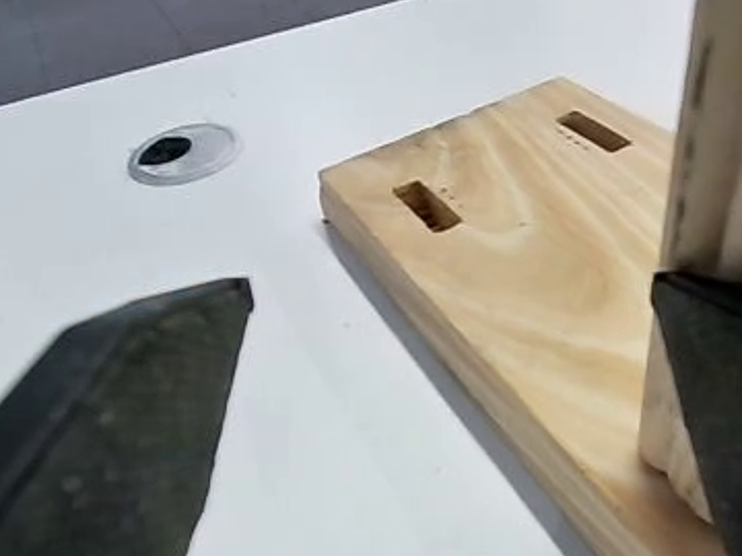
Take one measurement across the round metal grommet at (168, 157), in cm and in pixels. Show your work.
True span ≈ 5.9 cm
Opposite edges: (127, 168), (237, 141)
Span in pixels = √((237 − 127)² + (168 − 141)²) = 113 px
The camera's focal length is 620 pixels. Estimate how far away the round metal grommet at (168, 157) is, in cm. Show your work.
Depth = focal length × true span / span in pixels = 620 × 5.9 / 113 = 32.4 cm
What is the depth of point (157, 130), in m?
0.35
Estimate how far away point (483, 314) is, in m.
0.20
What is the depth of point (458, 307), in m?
0.20
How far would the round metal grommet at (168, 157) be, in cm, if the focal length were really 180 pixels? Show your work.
Depth = focal length × true span / span in pixels = 180 × 5.9 / 113 = 9.4 cm
